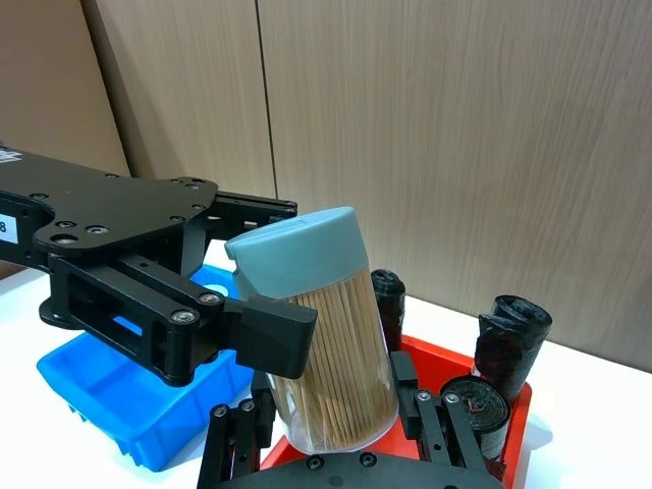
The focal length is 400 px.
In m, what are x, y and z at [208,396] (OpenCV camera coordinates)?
(-0.123, 0.161, 0.423)

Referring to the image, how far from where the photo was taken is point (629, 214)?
41.9 cm

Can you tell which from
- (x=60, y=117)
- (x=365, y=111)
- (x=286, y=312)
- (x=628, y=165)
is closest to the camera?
(x=286, y=312)

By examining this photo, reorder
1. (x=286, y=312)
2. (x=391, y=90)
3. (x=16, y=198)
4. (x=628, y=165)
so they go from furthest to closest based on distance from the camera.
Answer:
1. (x=391, y=90)
2. (x=628, y=165)
3. (x=16, y=198)
4. (x=286, y=312)

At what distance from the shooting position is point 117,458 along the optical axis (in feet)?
1.341

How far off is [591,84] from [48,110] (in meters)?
0.830

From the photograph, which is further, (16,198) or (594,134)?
(594,134)

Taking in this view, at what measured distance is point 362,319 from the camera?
133 mm

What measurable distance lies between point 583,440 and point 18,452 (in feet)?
1.941

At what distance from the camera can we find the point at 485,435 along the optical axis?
0.241 meters

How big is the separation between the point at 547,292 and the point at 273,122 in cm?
45.7

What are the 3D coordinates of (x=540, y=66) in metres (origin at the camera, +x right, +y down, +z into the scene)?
(0.220, -0.182, 0.405)

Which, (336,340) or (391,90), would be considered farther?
(391,90)

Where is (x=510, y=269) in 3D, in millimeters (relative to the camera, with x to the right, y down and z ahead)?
(242, 32, 519)

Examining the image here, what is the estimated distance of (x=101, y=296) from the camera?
105 mm

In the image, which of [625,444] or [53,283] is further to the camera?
[625,444]

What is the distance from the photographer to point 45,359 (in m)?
0.433

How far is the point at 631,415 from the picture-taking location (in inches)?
17.06

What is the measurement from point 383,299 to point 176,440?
0.252 meters

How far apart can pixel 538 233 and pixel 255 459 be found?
461 millimetres

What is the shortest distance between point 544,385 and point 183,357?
1.646 feet

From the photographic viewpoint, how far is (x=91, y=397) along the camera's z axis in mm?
387

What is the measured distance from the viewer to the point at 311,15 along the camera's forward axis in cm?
51.7
